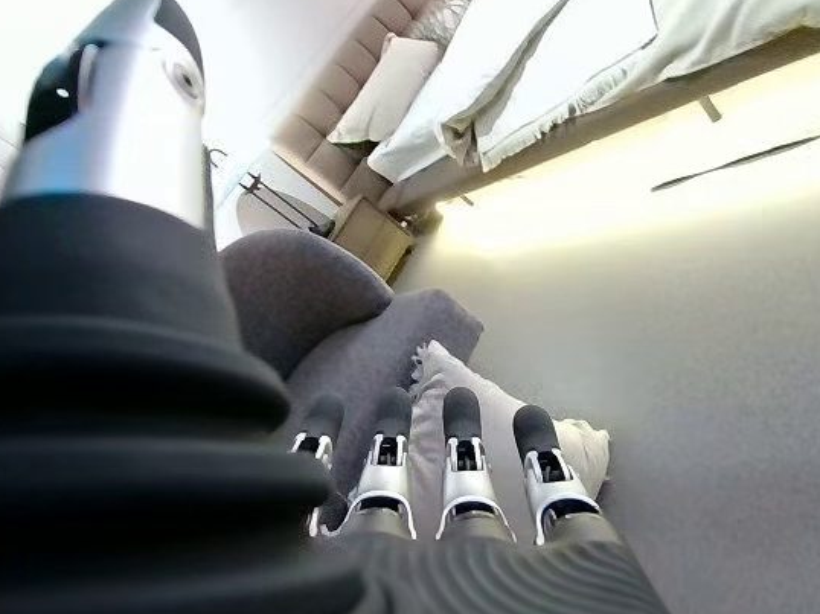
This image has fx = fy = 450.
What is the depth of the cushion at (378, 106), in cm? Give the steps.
Physical size ~ 61.5 cm
Edge pixels: (357, 142), (418, 40)
Apparent size = sqrt((418 - 357)**2 + (142 - 40)**2) = 119 px
Depth = focal length * physical size / apparent size = 450 * 61.5 / 119 = 232.6 cm
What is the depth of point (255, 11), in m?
2.133
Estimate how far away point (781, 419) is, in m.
0.641
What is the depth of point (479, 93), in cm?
134.2
